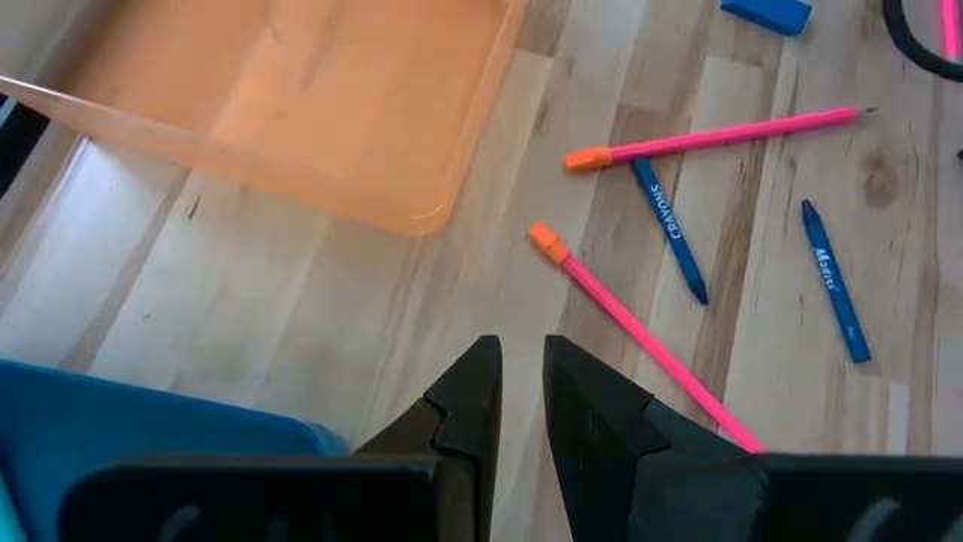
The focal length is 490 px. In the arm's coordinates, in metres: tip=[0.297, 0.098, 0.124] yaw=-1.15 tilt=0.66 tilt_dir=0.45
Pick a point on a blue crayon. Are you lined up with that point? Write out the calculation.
Blue crayon: pixel (844, 309)
Going straight down, the gripper lands at: (512, 398)
Error right in the image ≈ 0.168 m
Error up in the image ≈ 0.042 m
Image right, in the arm's axes = (cos(yaw), sin(yaw)) = (cos(-1.15), sin(-1.15)) = (0.408, -0.913)
Image up, in the arm's axes = (-sin(yaw), cos(yaw)) = (0.913, 0.408)
Move = error right × image right + error up × image up = 0.168 × (0.408, -0.913) + 0.042 × (0.913, 0.408) = (0.107, -0.136) m
Goal = tip + move = (0.297, 0.098) + (0.107, -0.136) = (0.404, -0.038) m
Distance to move = √(0.107² + (-0.136)²) = 0.173 m
Lined up (within 0.02 m)? 0.173 ≥ 0.02, so no
